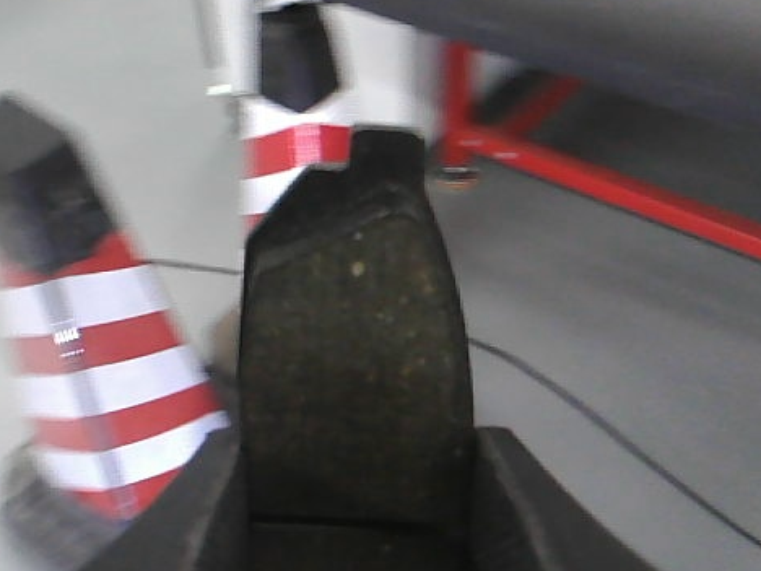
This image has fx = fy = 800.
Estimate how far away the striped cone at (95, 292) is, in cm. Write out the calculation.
True span ≈ 18.0 cm
Endpoints: (9, 338), (147, 266)
Span in the image = √((147 − 9)² + (338 − 266)²) = 156 px
Distance from the camera = focal length × true span / span in the image = 800 × 18.0 / 156 = 92.3 cm
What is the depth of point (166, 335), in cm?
102.0
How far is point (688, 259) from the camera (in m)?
1.53
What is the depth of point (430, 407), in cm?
11.8
